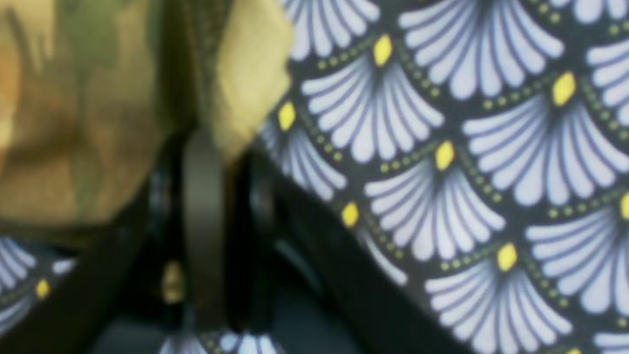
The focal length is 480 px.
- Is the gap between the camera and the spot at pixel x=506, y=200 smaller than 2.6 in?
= Nope
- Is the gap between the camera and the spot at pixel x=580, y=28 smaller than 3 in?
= Nope
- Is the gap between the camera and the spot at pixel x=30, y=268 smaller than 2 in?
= Nope
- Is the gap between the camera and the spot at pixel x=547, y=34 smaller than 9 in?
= Yep
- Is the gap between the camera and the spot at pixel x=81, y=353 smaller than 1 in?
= Nope
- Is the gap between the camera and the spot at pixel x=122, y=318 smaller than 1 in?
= Nope
